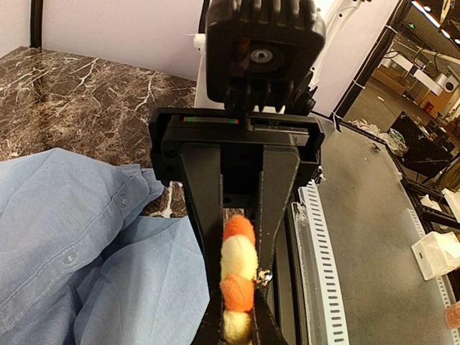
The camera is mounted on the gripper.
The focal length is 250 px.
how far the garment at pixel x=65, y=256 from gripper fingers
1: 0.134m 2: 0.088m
1
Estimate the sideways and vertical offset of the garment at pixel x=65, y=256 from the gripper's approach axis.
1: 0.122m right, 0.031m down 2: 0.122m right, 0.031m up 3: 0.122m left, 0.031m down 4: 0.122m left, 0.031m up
3
